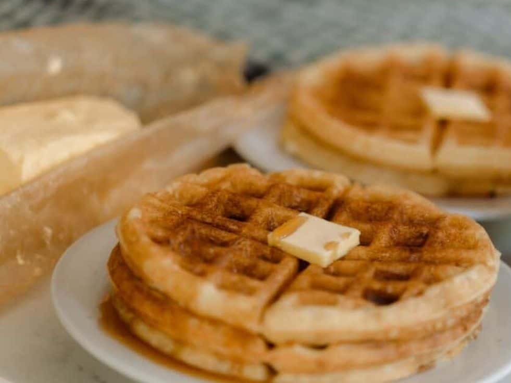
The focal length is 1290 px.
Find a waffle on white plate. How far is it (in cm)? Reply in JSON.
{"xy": [424, 141], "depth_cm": 78.1}
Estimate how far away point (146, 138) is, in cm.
75.1
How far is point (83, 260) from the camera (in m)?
0.621
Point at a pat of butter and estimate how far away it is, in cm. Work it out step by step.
Location: (314, 239)
Endpoints: (268, 235), (359, 242)
Apparent size = sqrt((359 - 268)^2 + (242 - 235)^2) = 91 px
Physical size: about 4.2 cm
Depth = focal length * physical size / apparent size = 1290 * 4.2 / 91 = 59.5 cm
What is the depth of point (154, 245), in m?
0.570
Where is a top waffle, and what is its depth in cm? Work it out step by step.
Location: (283, 286)
Endpoints: (117, 233), (496, 273)
Apparent size = sqrt((496 - 117)^2 + (273 - 233)^2) = 381 px
Physical size: about 17.2 cm
Depth = focal length * physical size / apparent size = 1290 * 17.2 / 381 = 58.2 cm
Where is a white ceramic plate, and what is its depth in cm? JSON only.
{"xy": [471, 207], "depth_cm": 73.5}
